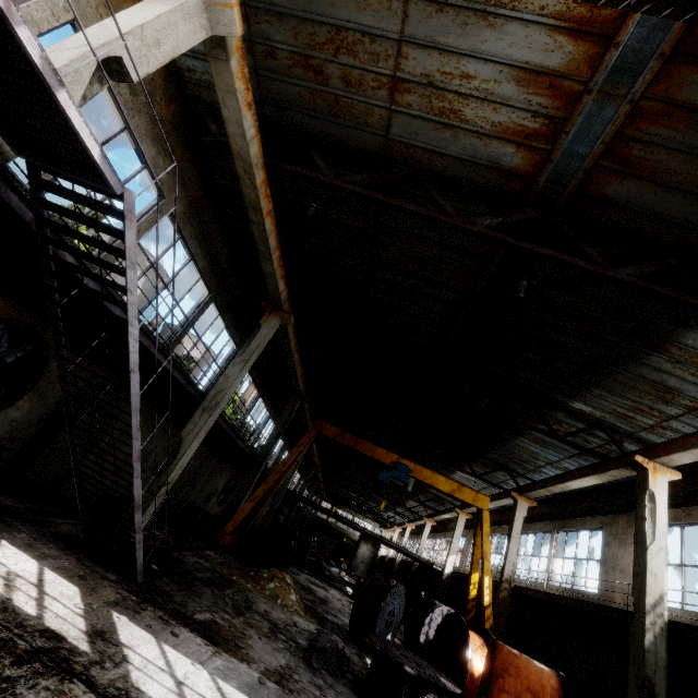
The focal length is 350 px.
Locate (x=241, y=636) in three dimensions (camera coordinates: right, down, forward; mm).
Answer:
(-2107, 5635, 6844)

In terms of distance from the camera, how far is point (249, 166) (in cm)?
750

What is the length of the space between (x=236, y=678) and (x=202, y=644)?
891 mm

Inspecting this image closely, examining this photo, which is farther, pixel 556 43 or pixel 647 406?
pixel 647 406

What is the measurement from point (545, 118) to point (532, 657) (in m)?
21.5

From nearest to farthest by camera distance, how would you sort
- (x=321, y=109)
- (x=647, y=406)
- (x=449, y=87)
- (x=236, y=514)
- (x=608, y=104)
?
(x=608, y=104), (x=449, y=87), (x=321, y=109), (x=647, y=406), (x=236, y=514)

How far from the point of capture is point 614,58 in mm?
5273

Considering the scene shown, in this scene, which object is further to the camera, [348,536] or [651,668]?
[348,536]

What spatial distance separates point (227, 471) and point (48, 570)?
16.8 metres

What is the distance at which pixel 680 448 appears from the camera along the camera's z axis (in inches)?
360

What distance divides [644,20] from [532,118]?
169 centimetres

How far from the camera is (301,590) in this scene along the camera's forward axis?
1512 centimetres

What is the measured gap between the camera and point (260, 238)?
9359 mm

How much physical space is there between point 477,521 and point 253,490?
1874cm

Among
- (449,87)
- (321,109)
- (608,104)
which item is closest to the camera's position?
(608,104)

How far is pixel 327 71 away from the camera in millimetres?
7020

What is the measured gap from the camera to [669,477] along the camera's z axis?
9.77 m

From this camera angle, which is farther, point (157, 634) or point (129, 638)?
point (157, 634)

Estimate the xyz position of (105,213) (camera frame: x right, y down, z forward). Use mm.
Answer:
(-2565, -1429, 3672)

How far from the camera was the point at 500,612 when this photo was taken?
14664 millimetres

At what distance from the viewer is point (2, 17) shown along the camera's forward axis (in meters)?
2.35

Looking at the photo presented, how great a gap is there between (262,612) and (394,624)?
4.93 m

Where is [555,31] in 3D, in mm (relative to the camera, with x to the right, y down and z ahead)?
(3132, -4818, 5289)
